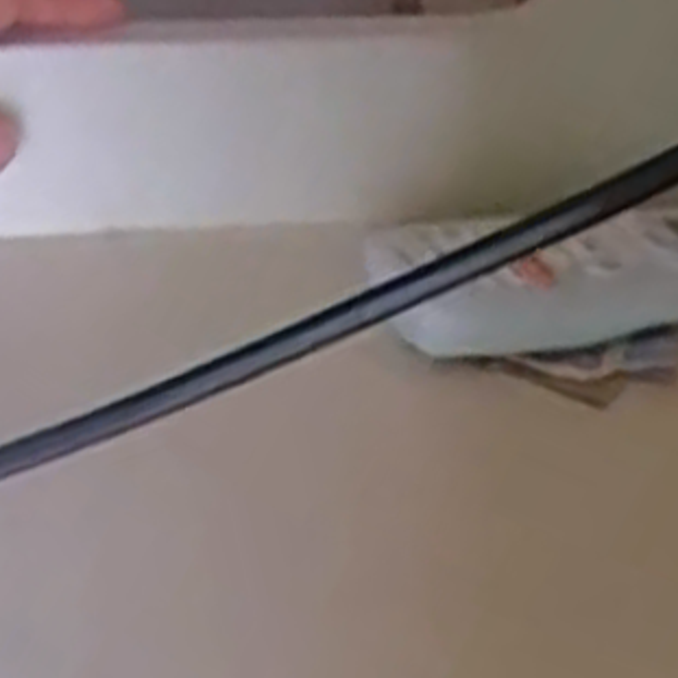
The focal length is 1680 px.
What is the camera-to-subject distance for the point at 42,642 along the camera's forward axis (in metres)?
0.356

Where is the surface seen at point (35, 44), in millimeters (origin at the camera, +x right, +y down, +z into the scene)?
(-87, -84, 480)

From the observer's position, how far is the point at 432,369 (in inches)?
18.50

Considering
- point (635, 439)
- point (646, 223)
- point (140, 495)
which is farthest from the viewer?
point (646, 223)

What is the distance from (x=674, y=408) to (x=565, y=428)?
0.033 metres

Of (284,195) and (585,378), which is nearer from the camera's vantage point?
(585,378)

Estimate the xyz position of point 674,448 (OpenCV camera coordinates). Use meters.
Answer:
(0.088, 0.029, 0.448)

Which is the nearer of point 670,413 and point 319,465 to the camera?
point 319,465

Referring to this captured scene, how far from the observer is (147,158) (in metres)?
0.511

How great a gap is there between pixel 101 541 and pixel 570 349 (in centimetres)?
15.6

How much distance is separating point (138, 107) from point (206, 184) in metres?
0.032

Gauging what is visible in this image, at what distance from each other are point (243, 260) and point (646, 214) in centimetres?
12.3

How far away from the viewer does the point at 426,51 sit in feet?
1.657

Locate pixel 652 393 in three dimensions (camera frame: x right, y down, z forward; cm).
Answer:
(8.6, 1.5, 46.9)

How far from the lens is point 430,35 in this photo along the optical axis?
1.679ft

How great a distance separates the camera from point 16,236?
51.7 centimetres

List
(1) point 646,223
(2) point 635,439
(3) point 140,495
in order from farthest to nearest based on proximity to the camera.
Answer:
(1) point 646,223 > (2) point 635,439 > (3) point 140,495

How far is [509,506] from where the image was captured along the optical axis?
0.414 meters

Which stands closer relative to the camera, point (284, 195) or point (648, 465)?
point (648, 465)

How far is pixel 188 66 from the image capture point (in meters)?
0.493

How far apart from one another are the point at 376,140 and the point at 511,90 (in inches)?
1.71

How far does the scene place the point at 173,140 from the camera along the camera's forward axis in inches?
20.04

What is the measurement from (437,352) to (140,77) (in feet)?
0.395
